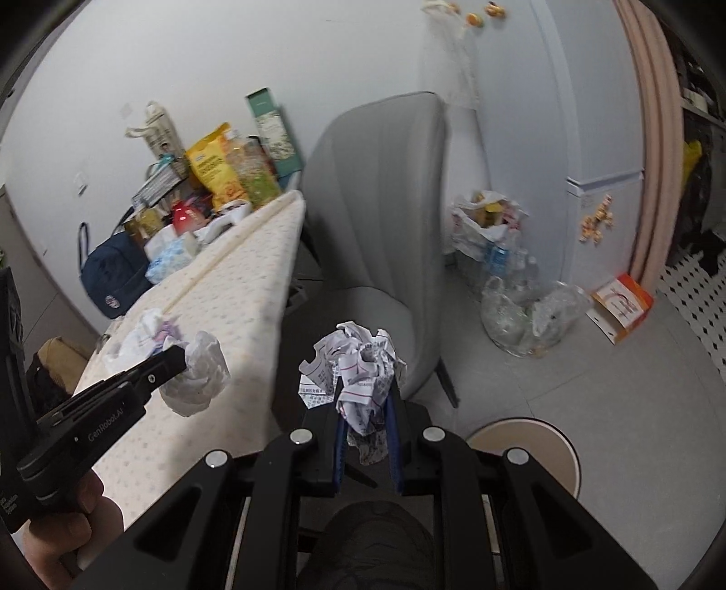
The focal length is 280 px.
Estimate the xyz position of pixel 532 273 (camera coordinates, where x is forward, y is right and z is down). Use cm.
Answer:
(94.2, 66.4, -14.6)

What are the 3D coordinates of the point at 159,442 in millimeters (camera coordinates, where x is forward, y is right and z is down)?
(213, -218, 140)

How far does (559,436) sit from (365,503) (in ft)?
1.097

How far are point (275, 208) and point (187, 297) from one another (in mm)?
268

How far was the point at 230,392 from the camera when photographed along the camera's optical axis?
235mm

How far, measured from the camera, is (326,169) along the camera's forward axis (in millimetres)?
624

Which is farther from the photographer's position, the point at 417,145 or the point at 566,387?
the point at 566,387

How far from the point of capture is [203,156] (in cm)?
69.8

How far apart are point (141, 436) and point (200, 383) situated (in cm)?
17.9

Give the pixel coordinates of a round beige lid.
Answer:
(531, 449)

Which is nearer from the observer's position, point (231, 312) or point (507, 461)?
point (507, 461)

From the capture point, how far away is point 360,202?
612 millimetres

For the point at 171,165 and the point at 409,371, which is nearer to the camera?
the point at 409,371

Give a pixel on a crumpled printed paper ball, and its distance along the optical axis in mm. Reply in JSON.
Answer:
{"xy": [359, 363], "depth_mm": 105}

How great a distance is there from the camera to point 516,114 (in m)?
0.624

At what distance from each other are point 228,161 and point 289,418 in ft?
2.044

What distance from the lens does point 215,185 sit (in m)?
0.762

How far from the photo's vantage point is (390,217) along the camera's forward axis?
0.539 metres

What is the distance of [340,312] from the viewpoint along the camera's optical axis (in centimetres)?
73.2
